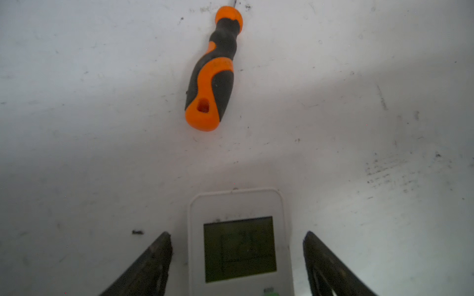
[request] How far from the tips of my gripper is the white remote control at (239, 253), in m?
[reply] 0.008 m.
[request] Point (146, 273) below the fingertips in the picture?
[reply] Yes.
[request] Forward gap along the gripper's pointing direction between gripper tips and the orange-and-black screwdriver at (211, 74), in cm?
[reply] 3.7 cm.
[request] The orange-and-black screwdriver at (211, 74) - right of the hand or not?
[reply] No.
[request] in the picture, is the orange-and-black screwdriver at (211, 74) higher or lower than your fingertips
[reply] Higher.
